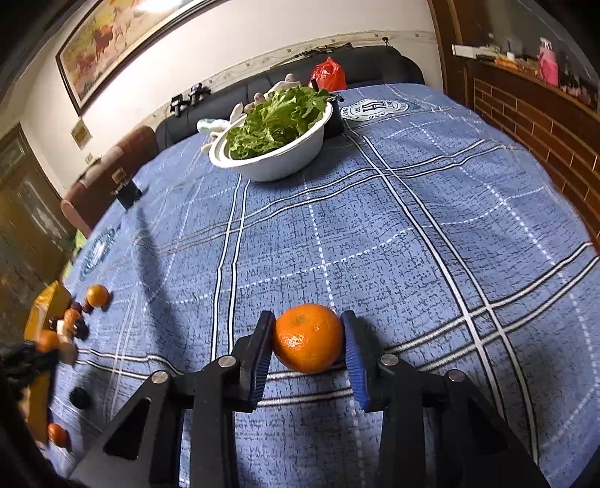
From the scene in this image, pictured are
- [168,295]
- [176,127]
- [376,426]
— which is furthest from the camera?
[176,127]

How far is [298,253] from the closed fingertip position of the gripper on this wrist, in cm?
5.8

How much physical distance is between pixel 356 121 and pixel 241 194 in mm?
197

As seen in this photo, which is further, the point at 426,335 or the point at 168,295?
the point at 168,295

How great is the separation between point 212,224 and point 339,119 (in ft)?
0.67

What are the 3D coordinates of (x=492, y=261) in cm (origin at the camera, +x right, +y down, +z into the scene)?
(11.5, 0.2, 10.8)

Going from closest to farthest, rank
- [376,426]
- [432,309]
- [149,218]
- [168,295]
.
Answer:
[376,426]
[432,309]
[168,295]
[149,218]

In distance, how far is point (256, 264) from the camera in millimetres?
177

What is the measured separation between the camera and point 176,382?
0.210 feet

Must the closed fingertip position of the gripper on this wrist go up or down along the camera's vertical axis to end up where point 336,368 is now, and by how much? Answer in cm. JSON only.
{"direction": "down", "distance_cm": 2.1}

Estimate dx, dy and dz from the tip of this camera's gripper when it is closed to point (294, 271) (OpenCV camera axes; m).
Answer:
(-0.009, -0.028, 0.032)

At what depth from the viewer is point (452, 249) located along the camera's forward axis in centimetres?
12.4

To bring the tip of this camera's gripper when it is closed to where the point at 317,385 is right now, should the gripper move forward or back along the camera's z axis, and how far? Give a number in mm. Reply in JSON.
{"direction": "back", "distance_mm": 21}

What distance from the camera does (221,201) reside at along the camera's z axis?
259mm

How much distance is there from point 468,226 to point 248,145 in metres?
0.23

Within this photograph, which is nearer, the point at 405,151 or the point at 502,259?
the point at 502,259

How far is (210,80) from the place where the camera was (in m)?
1.17

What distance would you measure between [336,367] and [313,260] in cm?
7.6

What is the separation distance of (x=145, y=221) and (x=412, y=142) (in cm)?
38.9

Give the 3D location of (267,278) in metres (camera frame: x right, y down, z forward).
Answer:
(-0.028, 0.014, 0.165)

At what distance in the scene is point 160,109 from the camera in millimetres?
1288

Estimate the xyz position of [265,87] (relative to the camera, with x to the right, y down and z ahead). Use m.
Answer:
(-0.236, -1.011, 1.076)

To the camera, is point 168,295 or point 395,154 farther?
point 395,154

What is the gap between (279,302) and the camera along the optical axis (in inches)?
5.87

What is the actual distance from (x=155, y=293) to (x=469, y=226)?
0.26m

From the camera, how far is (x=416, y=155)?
0.20 m

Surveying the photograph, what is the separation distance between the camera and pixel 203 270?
19.3 cm
